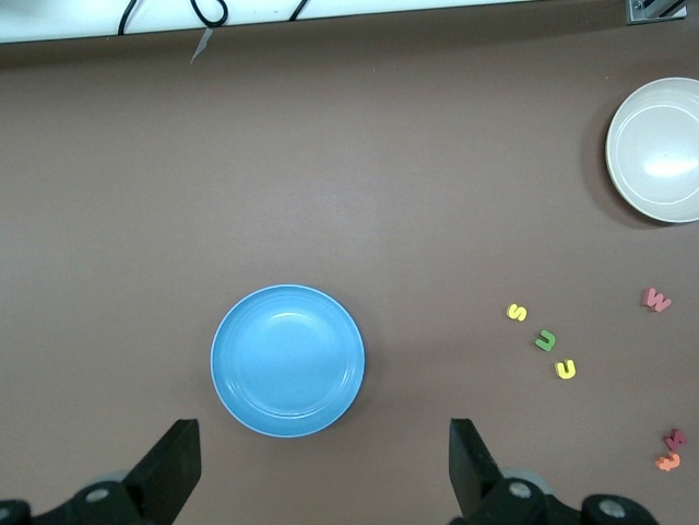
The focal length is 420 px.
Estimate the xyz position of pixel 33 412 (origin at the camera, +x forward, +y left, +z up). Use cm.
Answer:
(55.8, 42.5, -19.3)

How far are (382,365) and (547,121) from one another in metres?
0.409

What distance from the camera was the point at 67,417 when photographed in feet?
1.837

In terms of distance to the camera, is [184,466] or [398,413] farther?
[398,413]

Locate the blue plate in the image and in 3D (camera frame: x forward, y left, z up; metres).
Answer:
(287, 359), at (0.565, 0.087, -0.123)

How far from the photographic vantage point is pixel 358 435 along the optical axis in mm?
573

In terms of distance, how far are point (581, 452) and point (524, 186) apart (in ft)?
1.239

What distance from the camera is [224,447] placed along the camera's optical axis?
56.6 cm

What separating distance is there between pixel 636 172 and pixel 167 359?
2.275ft

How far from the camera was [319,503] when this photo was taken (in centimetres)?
56.9

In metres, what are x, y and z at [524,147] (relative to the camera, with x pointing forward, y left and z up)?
(0.586, -0.239, 0.167)

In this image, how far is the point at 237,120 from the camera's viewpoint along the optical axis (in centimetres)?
57.3

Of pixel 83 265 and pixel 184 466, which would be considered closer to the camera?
pixel 184 466

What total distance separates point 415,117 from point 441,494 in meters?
0.518

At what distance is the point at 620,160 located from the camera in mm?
585

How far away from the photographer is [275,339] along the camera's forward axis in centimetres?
56.6

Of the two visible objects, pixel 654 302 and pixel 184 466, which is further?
pixel 654 302

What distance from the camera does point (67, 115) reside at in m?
0.565
